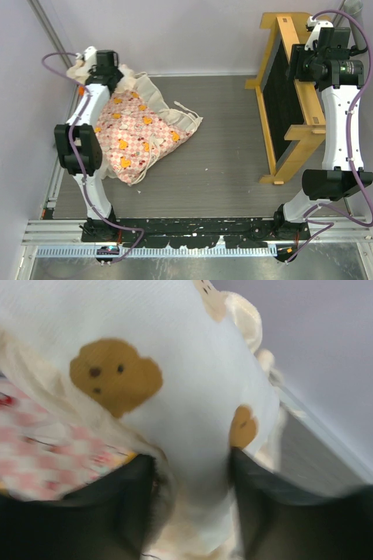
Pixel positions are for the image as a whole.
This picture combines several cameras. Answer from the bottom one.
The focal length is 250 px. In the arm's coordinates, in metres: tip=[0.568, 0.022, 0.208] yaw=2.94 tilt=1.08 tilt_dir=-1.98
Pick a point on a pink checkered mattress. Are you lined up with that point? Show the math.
Pink checkered mattress: at (9, 449)
Spot straight below the gripper: (193, 452)
Offset right in the picture ≈ -0.138 m
Offset up in the picture ≈ 0.007 m
Picture right, in the arm's axes = (cos(yaw), sin(yaw)) = (cos(2.94), sin(2.94)) = (-0.980, 0.200)
Picture up, in the arm's axes = (-sin(yaw), cos(yaw)) = (-0.200, -0.980)
Move = offset right × picture right + offset up × picture up = -0.138 × (-0.980, 0.200) + 0.007 × (-0.200, -0.980) = (0.134, -0.034) m
New position = tip + move = (0.568, 0.022) + (0.134, -0.034) = (0.702, -0.012) m
Distance to move = √(0.134² + (-0.034)²) = 0.138 m
Lined up (within 0.02 m)? 0.138 ≥ 0.02, so no
